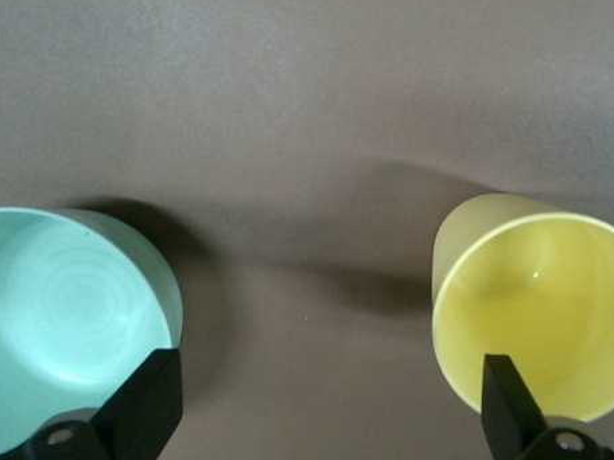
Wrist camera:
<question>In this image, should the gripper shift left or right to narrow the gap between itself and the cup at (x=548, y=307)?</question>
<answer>right</answer>
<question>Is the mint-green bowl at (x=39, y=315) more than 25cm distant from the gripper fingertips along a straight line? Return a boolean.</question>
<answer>false</answer>
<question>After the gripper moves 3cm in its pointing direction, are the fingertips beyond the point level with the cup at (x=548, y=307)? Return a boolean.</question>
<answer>false</answer>
